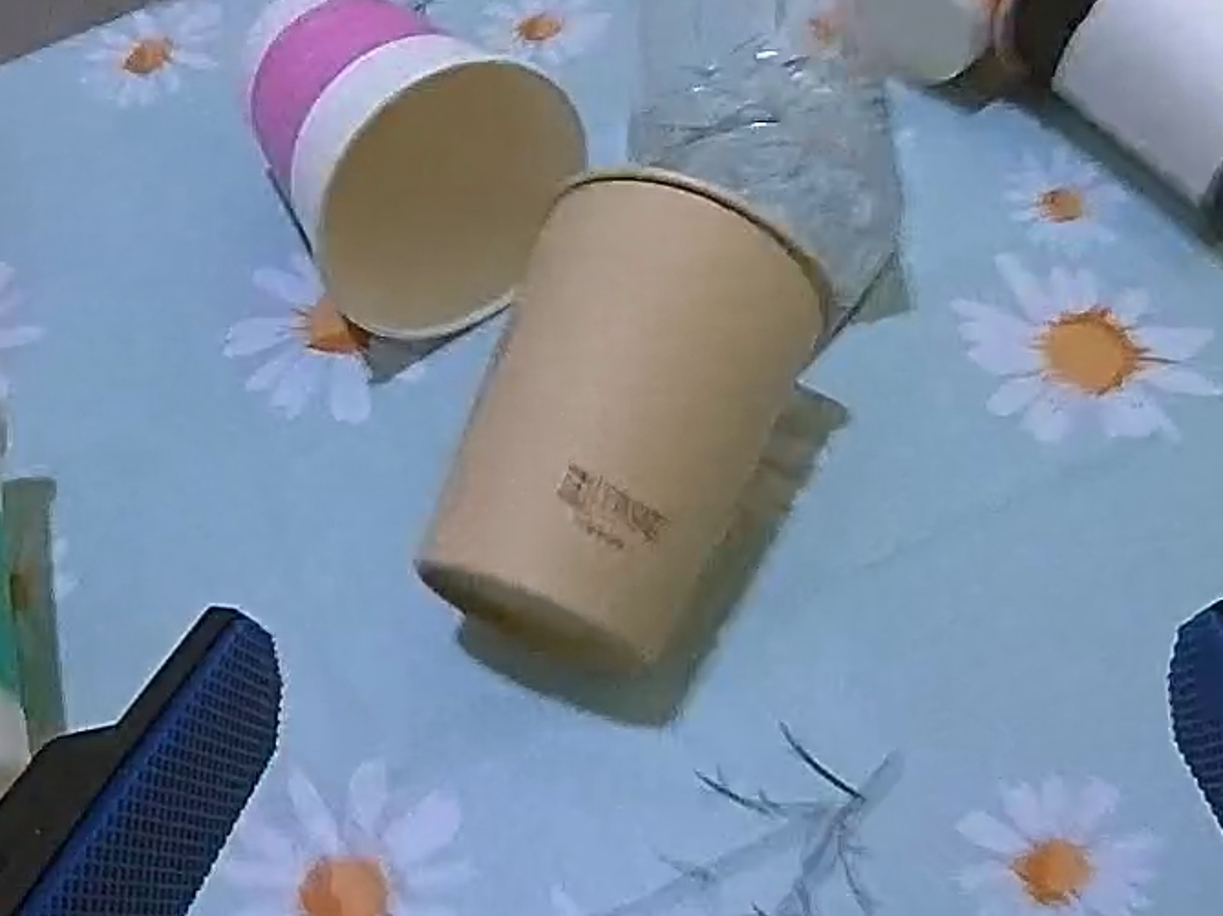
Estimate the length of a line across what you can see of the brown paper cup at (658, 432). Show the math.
Real size ~ 5.6 cm
Edge pixels: (495, 357), (751, 475)
Size in the image = sqrt((751 - 495)**2 + (475 - 357)**2) = 282 px
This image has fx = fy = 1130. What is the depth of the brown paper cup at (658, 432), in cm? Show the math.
Depth = focal length * real size / size in the image = 1130 * 5.6 / 282 = 22.4 cm
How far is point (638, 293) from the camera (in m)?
0.22
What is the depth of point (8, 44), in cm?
106.5
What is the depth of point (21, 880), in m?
0.06
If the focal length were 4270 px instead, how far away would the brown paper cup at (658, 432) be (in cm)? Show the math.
Depth = focal length * real size / size in the image = 4270 * 5.6 / 282 = 84.8 cm
